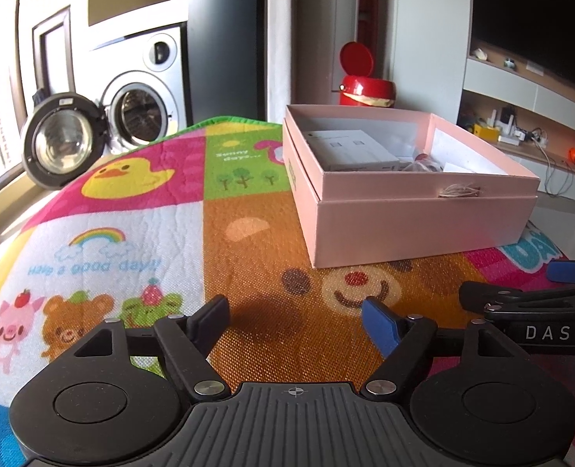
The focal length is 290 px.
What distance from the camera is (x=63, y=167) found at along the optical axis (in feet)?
3.864

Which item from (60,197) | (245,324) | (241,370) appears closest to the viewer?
(241,370)

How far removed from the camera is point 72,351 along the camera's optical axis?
0.066m

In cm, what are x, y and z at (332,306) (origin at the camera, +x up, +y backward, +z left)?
(-4.3, -16.7, -2.6)

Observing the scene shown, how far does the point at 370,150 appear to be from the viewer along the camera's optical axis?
0.236m

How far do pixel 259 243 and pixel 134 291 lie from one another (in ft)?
0.318

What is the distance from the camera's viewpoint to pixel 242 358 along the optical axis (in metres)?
0.138

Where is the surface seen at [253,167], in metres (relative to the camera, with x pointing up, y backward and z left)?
(0.075, -0.327, 0.039)

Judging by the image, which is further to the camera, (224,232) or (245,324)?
(224,232)

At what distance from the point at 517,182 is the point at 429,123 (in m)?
0.191

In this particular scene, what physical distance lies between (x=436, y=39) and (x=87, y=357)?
69.97 inches

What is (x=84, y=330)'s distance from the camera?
0.457 feet

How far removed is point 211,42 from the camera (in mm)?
1002

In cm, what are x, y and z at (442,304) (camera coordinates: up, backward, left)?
(-4.5, -16.4, -9.8)

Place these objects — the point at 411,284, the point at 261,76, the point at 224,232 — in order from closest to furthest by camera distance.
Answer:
the point at 411,284 → the point at 224,232 → the point at 261,76

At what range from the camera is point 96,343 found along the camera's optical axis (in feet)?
0.252

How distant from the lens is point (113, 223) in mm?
231

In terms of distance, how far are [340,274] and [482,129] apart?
1.936 meters

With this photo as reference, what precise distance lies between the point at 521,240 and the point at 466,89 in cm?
160.4

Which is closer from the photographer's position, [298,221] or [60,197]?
[298,221]

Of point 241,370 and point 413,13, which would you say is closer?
point 241,370

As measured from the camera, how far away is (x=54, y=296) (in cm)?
15.6

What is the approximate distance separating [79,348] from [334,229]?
146mm
